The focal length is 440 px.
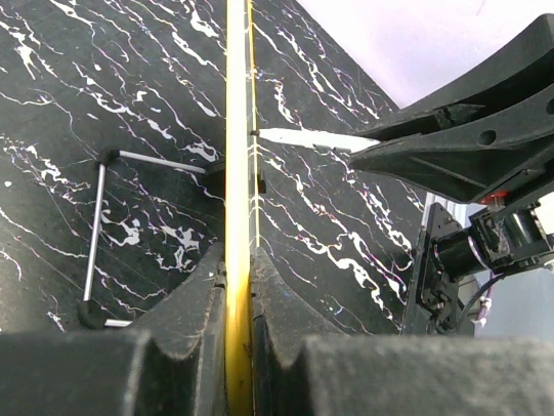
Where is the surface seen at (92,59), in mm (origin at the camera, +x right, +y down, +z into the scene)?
(-179, -144, 414)

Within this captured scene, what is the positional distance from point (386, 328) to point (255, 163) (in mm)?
243

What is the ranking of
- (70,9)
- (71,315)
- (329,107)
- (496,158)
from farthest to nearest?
1. (329,107)
2. (70,9)
3. (71,315)
4. (496,158)

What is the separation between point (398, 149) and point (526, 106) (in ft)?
0.22

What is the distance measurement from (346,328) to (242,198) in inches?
15.20

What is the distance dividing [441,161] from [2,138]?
31.8 centimetres

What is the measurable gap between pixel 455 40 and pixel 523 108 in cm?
56.8

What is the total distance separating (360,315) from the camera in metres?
0.50

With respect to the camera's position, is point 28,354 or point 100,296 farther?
point 100,296

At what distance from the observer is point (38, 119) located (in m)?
0.35

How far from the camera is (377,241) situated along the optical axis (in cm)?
58.0

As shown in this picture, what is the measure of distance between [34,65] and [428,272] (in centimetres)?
52.4

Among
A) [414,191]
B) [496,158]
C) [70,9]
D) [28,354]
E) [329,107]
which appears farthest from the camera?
[414,191]

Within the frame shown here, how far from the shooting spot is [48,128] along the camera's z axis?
0.36m

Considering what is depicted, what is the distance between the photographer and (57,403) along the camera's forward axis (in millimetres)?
29

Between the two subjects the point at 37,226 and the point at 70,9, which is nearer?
the point at 37,226

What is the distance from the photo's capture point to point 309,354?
0.109ft

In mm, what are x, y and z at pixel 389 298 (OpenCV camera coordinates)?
(135, 109, 546)

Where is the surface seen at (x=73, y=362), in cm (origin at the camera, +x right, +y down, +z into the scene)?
(-1.5, 1.1, 3.1)

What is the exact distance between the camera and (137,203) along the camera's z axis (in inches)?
15.05

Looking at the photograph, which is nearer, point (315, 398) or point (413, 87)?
point (315, 398)

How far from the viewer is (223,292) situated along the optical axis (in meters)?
0.10

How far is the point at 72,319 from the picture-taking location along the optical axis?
309 millimetres
